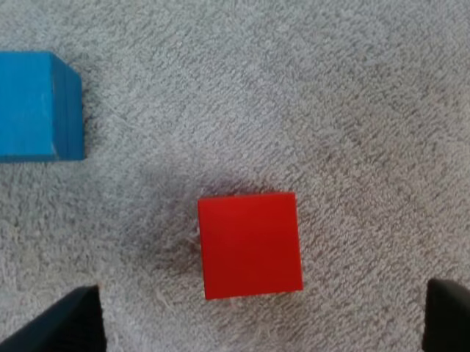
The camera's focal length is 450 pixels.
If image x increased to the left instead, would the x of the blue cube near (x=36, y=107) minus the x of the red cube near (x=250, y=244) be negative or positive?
positive

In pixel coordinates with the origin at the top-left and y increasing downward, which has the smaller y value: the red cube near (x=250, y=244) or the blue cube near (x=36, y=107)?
the blue cube

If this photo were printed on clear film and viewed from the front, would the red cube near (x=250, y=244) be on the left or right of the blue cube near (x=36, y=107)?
right

